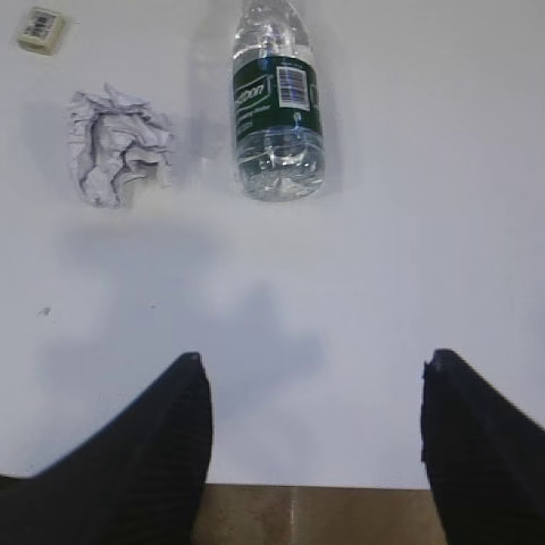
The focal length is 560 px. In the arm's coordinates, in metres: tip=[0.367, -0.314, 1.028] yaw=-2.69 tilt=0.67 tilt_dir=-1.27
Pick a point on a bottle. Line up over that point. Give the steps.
Bottle: pixel (277, 108)
Going straight down, the gripper lands at: (261, 378)
Error right in the picture ≈ 0.007 m
Error up in the picture ≈ 0.171 m
Picture right, in the arm's axes = (cos(yaw), sin(yaw)) = (cos(-2.69), sin(-2.69)) = (-0.900, -0.436)
Picture up, in the arm's axes = (-sin(yaw), cos(yaw)) = (0.436, -0.900)
Move = error right × picture right + error up × picture up = 0.007 × (-0.900, -0.436) + 0.171 × (0.436, -0.900) = (0.068, -0.157) m
New position = tip + move = (0.367, -0.314) + (0.068, -0.157) = (0.435, -0.471) m
Length of the move = √(0.068² + (-0.157)²) = 0.171 m
Lined up before moving (within 0.02 m)? 0.171 ≥ 0.02, so no
